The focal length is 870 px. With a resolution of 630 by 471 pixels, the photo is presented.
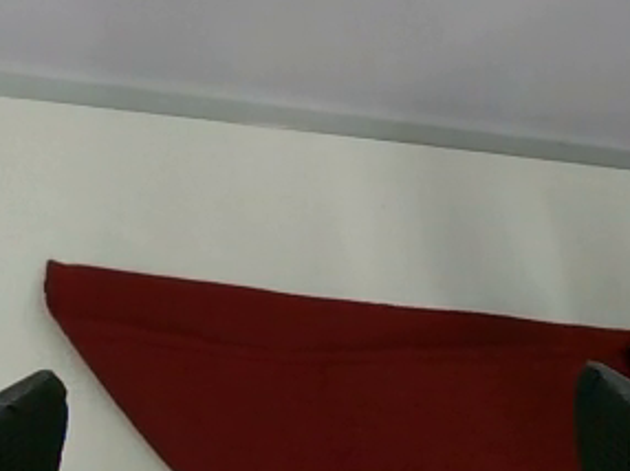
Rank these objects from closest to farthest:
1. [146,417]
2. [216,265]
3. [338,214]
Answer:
[146,417], [216,265], [338,214]

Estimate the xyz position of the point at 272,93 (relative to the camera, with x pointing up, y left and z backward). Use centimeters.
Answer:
(11.9, 3.6, -73.3)

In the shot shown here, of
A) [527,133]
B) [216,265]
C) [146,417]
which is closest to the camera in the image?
[146,417]

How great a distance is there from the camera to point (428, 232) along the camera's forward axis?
716mm

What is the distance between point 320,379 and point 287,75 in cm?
25.8

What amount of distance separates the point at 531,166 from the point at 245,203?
281 mm

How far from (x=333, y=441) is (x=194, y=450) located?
0.096m

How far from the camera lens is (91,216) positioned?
2.071ft

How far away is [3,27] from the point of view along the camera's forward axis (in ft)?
2.099

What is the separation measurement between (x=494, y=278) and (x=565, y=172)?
0.508 feet

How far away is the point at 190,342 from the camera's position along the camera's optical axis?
0.601m

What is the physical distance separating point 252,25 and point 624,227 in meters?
0.385

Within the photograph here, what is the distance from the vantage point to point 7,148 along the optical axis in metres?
0.641

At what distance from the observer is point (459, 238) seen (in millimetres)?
723

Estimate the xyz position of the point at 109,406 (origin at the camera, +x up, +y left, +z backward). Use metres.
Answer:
(-0.112, 0.135, -0.563)

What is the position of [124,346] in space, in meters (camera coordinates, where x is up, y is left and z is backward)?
(-0.076, 0.129, -0.586)

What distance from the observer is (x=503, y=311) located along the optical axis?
697 millimetres

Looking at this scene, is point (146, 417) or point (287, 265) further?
point (287, 265)

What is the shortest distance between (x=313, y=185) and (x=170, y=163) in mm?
116

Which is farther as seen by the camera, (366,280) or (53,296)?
(366,280)

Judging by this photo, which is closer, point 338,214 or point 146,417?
point 146,417

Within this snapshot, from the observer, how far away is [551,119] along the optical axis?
2.649 ft

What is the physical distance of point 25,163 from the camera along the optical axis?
0.638 meters
